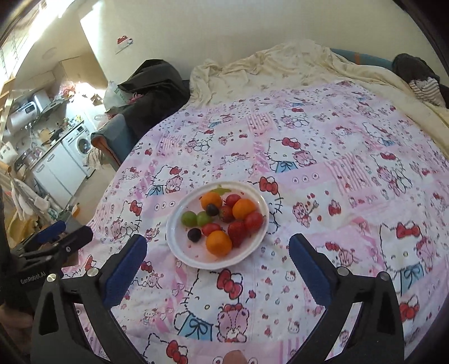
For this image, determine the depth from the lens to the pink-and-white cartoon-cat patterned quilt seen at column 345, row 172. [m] Around 0.280 metres.
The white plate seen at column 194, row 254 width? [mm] Probably around 196 millimetres.
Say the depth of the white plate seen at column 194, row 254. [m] The white plate seen at column 194, row 254 sits about 0.293 metres away.
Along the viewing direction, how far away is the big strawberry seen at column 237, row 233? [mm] 284 millimetres from the camera.
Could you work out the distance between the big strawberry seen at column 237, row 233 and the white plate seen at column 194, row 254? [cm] Roughly 8.9 centimetres.
